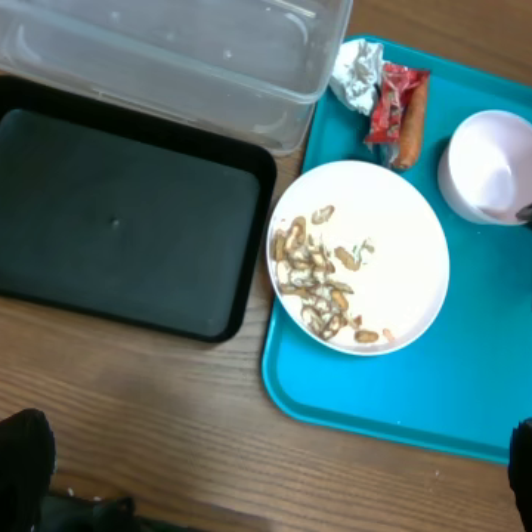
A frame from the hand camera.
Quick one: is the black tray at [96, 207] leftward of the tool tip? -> yes
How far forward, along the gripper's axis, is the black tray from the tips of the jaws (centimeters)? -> about 34.9 cm
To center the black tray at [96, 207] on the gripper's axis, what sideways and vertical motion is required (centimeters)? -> 17.2 cm to the left, then 7.2 cm down
